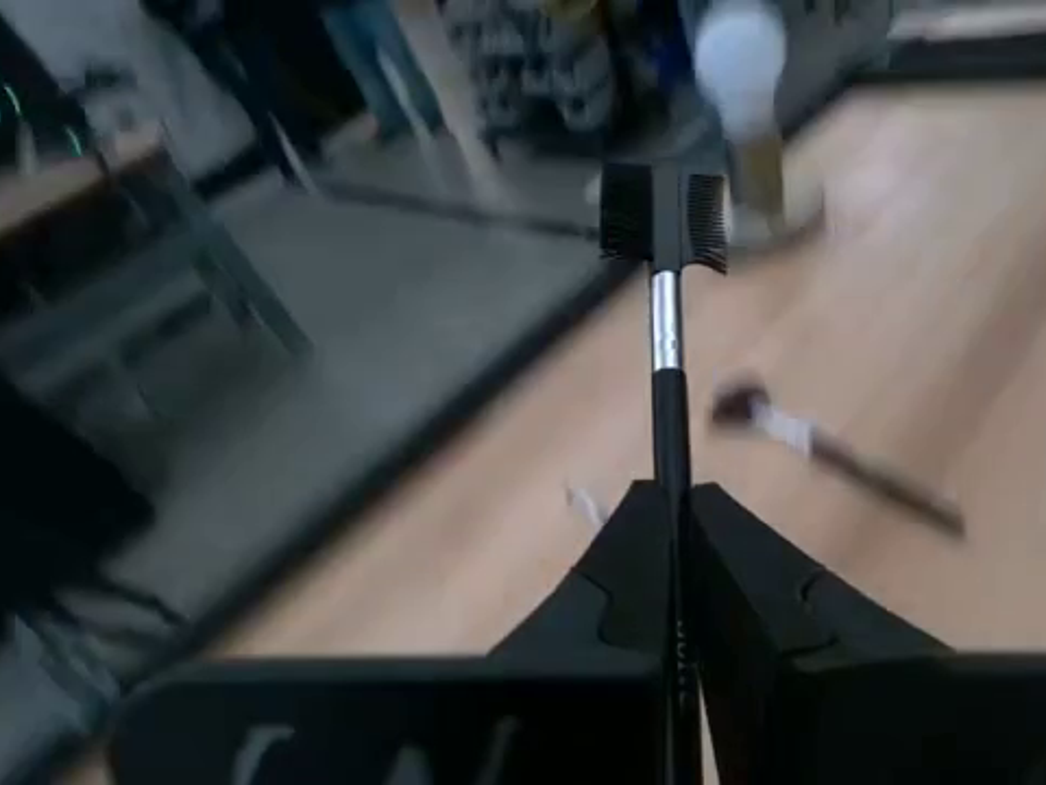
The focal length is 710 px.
(1) How wide should I open the fingers to get around the dark fan-headed brush at (659,203)?
Solution: roughly 2.3 cm
(2) Range to the dark fan-headed brush at (659,203)?
Solution: roughly 13.3 cm
